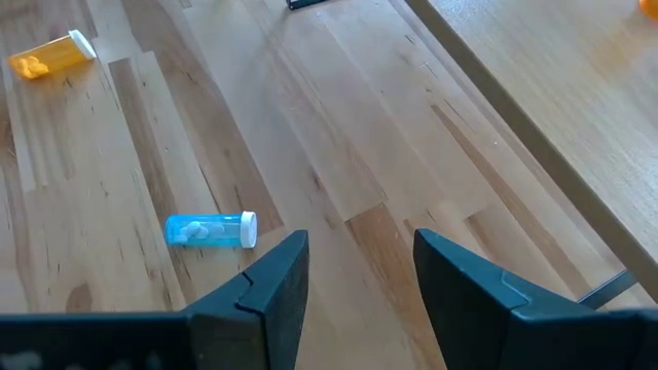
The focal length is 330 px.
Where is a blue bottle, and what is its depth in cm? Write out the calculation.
Location: (204, 230)
Endpoints: (166, 229), (256, 229)
Size in the image = 256 - 166 = 90 px
True size ≈ 6.6 cm
Depth = focal length × true size / size in the image = 330 × 6.6 / 90 = 24.2 cm
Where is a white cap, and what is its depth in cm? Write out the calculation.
Location: (248, 220)
Endpoints: (248, 212), (248, 247)
Size in the image = 247 - 212 = 35 px
True size ≈ 2.6 cm
Depth = focal length × true size / size in the image = 330 × 2.6 / 35 = 24.5 cm
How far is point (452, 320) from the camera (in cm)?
7.9
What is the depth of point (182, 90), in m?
0.32
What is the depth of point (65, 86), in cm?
30.9
